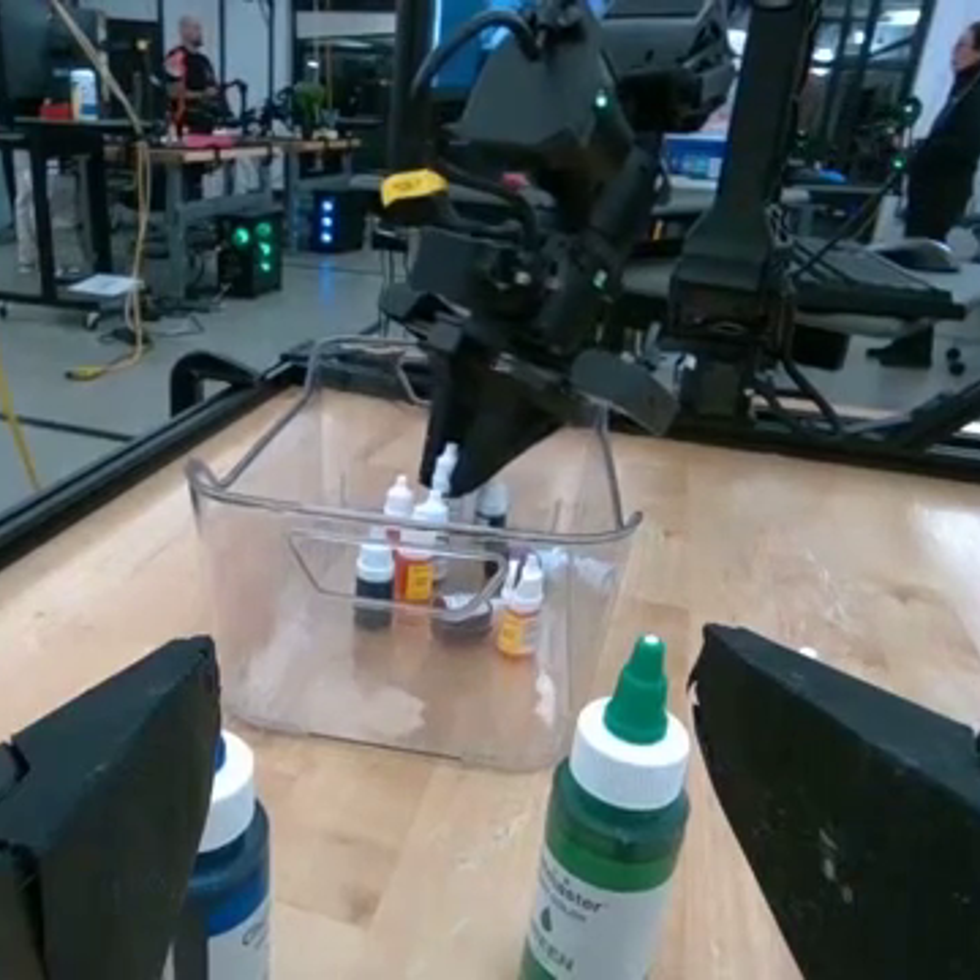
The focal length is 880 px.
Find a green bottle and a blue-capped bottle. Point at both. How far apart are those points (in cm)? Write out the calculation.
Green bottle: pixel (619, 801), depth ≈ 21.0 cm
Blue-capped bottle: pixel (213, 940), depth ≈ 20.8 cm
Gap in the image plane ≈ 10.2 cm
Depth gap = 21.0 − 20.8 = 0.2 cm
Straight-line distance = √(gap in the image plane² + depth gap²) = √(10.2² + 0.2²) = 10.2 cm
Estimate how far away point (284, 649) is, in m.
0.360
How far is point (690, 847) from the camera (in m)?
0.317
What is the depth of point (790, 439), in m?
0.701
